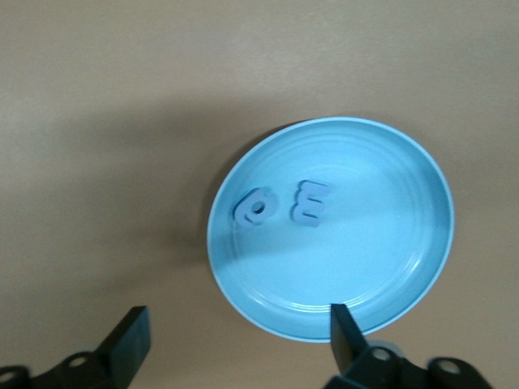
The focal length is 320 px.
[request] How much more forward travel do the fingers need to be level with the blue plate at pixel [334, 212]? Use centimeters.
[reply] Still 10.4 cm.
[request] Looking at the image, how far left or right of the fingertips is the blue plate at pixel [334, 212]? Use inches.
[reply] Something like 2.9 in to the right.
